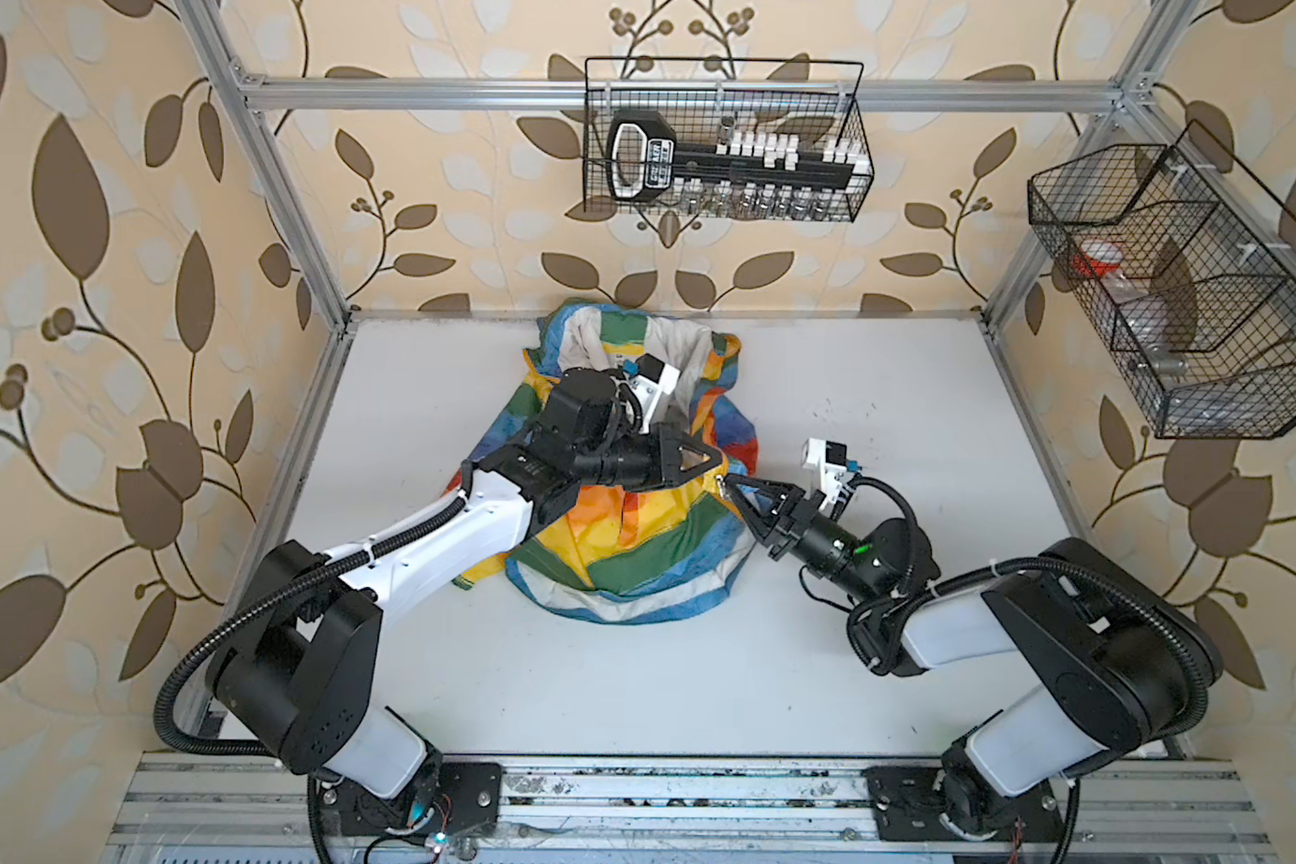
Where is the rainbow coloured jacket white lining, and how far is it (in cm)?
(677, 551), 92.4 cm
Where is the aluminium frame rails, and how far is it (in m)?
(1159, 853), 0.761 m
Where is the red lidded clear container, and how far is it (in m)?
(1101, 257), 0.819 m
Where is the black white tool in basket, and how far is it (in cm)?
(644, 156), 84.4 cm
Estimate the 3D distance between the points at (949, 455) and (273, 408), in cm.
101.1
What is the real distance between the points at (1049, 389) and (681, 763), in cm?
84.7
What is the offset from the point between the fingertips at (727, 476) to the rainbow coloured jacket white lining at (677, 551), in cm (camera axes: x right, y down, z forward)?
-4.7, 11.8, 13.2
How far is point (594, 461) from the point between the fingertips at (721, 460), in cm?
16.7
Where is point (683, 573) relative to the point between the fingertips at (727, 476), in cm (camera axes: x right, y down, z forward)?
-4.1, 14.1, 11.2
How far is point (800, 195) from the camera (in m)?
0.88
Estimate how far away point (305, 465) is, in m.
1.05
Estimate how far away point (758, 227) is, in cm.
111.8
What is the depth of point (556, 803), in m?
0.76
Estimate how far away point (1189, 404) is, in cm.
65.0
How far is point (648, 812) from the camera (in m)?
0.75
